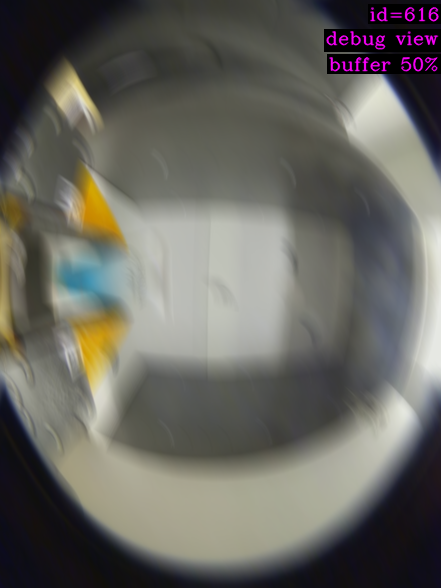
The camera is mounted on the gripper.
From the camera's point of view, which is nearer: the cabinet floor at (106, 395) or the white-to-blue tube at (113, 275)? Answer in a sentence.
Measured from the camera, the closer of the cabinet floor at (106, 395) and the white-to-blue tube at (113, 275) is the white-to-blue tube.
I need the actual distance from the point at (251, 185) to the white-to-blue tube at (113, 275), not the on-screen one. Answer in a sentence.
distance from the point at (251, 185) to the white-to-blue tube at (113, 275) is roughly 9.5 in
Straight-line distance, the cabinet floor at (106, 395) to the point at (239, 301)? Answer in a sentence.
The actual distance between the cabinet floor at (106, 395) and the point at (239, 301) is close to 14.1 in.
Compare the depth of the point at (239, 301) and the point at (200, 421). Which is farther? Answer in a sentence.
Of the point at (239, 301) and the point at (200, 421), the more distant from the viewpoint is the point at (239, 301).
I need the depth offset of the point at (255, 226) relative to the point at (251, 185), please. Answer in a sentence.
Compared with the point at (251, 185), the point at (255, 226) is farther from the lens by 6.3 in.
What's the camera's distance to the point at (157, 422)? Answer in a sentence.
The point at (157, 422) is at a depth of 10.0 in.
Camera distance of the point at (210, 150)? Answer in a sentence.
Seen from the camera, the point at (210, 150) lies at a depth of 6.2 in.
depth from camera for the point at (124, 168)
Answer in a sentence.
The camera sees the point at (124, 168) at a depth of 6.9 in.
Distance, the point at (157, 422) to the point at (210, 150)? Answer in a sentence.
Going straight from the point at (157, 422) to the point at (210, 150) covers 15.0 in.
